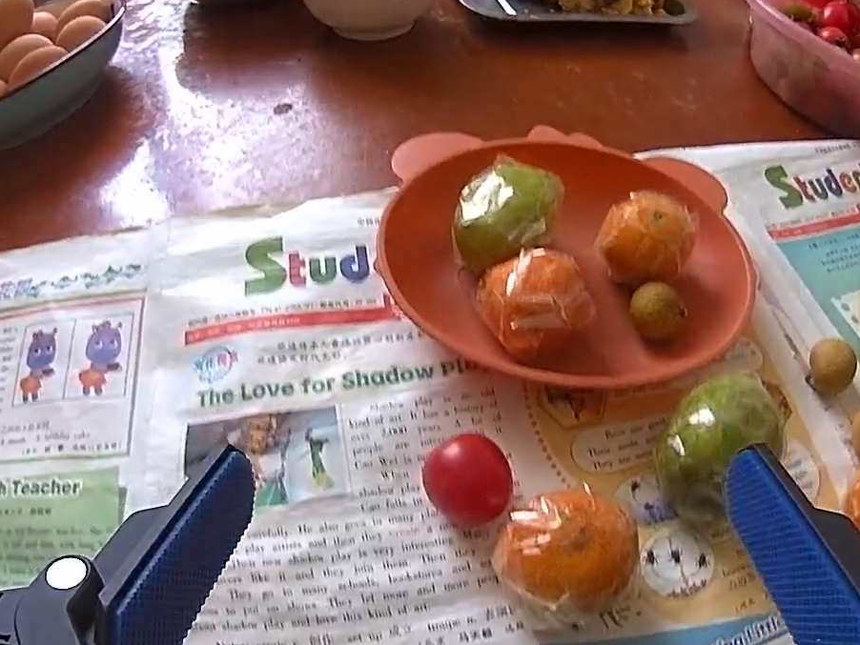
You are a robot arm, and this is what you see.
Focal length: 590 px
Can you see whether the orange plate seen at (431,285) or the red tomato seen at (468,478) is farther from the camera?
That's the orange plate.
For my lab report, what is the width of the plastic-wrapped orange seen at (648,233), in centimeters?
Maybe 3.8 centimeters.
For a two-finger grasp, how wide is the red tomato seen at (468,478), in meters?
My estimate is 0.027 meters.
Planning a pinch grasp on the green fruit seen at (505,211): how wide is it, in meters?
0.037 meters wide.
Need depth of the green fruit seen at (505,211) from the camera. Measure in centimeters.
Estimated at 22.4 centimeters.
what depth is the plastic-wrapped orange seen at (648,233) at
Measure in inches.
Maybe 9.0 inches.
